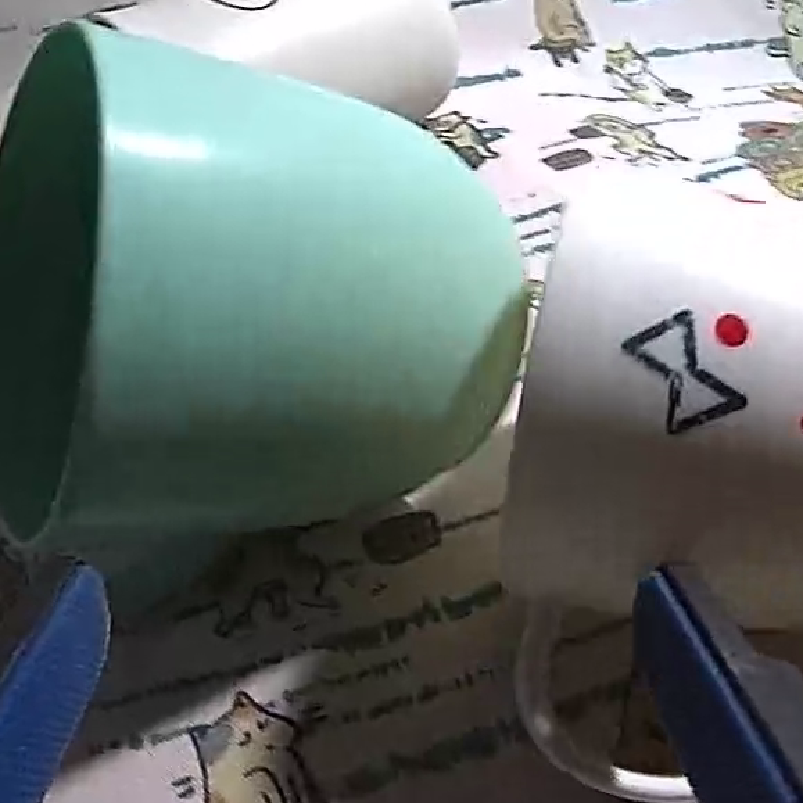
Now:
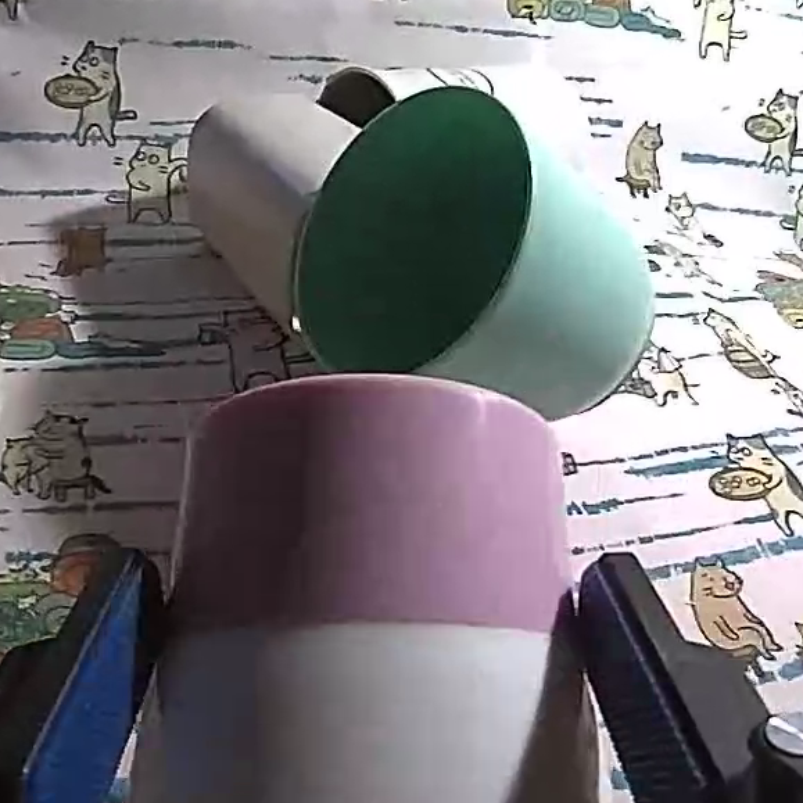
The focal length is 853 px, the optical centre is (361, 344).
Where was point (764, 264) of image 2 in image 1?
[752, 111]
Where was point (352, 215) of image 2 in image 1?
[15, 247]
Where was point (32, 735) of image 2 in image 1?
on the gripper
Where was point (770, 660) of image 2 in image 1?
out of view
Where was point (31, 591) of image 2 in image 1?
out of view
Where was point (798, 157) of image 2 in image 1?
out of view
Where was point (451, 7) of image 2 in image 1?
out of view
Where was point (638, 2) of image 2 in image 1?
out of view
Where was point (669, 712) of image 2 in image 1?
on the gripper
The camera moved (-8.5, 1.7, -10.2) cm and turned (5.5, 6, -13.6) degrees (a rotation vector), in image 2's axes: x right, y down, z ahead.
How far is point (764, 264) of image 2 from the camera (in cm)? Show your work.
Match in image 1: (752, 111)
Lens distortion: too large to triangulate
Depth by eye ~ 44.3 cm
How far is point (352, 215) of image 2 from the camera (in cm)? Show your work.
Match in image 1: (15, 247)
Lens distortion: too large to triangulate
Depth by eye ~ 27.0 cm
